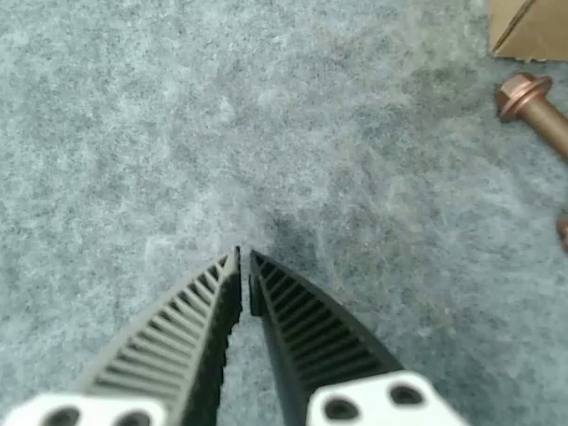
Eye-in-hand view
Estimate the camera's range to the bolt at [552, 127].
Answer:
~14 centimetres
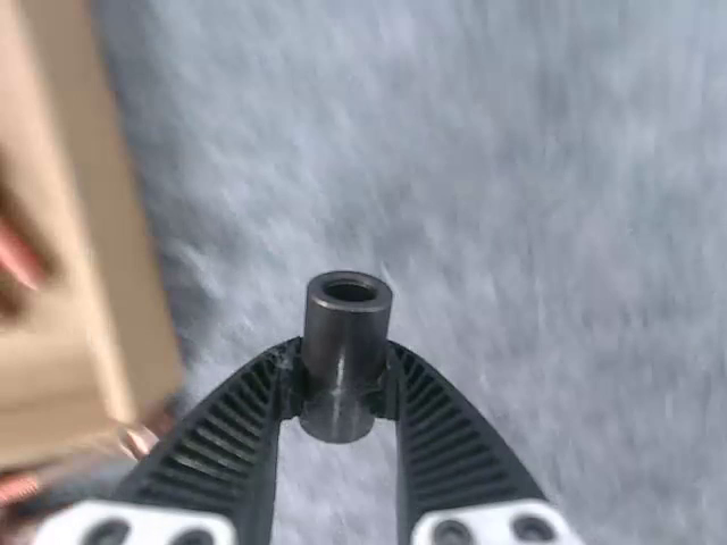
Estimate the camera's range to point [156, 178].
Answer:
~16 centimetres
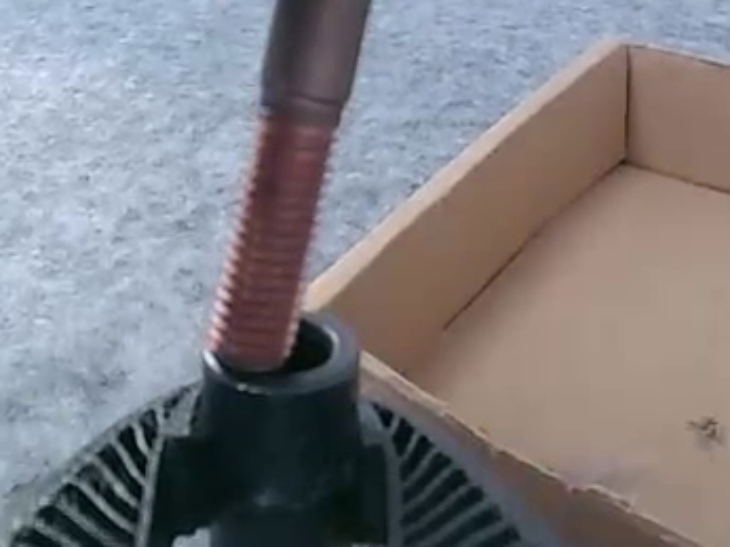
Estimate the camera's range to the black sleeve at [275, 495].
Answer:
~11 centimetres
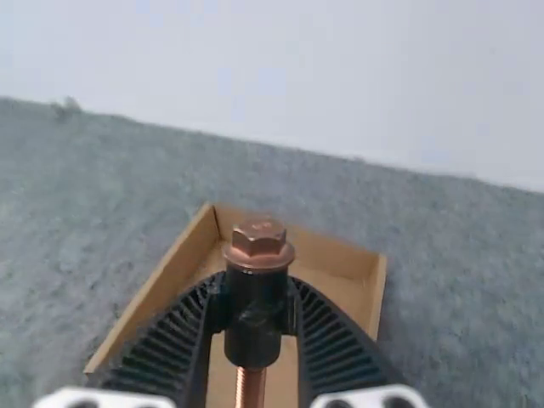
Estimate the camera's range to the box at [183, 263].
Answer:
~30 centimetres
